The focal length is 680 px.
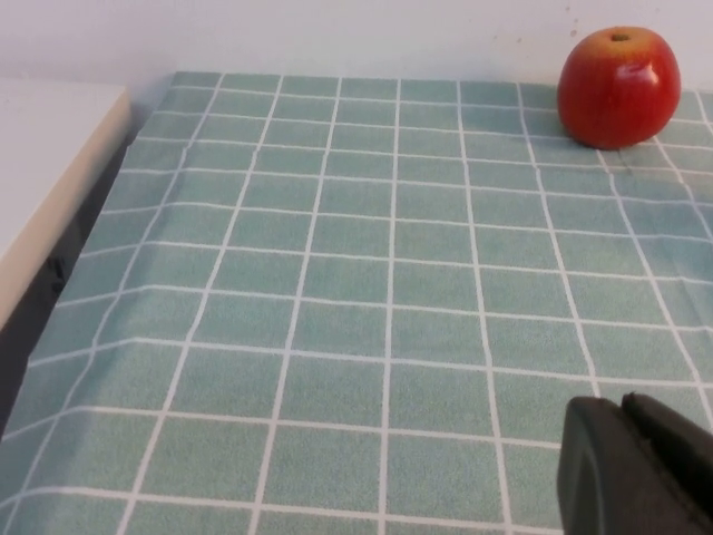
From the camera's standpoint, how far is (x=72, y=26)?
1.777 ft

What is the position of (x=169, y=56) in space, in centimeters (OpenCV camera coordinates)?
(-15.3, -17.7, 55.3)

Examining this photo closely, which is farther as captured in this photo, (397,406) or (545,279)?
(545,279)

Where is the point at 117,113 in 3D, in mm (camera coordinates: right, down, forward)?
(-182, -122, 516)

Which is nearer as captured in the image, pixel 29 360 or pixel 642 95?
pixel 29 360

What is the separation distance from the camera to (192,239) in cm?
38.4

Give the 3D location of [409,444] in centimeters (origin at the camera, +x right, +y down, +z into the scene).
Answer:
(2.1, 7.0, 28.0)

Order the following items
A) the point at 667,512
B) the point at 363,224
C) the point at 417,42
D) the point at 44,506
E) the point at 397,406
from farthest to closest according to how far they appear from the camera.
the point at 417,42 → the point at 363,224 → the point at 397,406 → the point at 44,506 → the point at 667,512

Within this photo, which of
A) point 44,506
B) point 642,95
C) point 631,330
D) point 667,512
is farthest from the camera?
point 642,95

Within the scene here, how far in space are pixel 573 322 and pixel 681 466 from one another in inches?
10.11

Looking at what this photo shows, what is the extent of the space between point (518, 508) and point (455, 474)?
0.087 ft

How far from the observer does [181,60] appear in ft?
1.819

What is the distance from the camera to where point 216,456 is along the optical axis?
27.2cm

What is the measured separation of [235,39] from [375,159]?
176mm

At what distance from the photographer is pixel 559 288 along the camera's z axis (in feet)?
1.184

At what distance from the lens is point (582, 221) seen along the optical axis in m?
0.410

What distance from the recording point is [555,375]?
31.2 centimetres

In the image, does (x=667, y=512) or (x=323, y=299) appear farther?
(x=323, y=299)

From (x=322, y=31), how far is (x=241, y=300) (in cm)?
28.2

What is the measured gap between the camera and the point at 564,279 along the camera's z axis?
0.367 meters

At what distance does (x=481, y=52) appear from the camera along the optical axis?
1.783 feet

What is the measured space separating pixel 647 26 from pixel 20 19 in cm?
49.1

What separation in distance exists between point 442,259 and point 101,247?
0.189 m
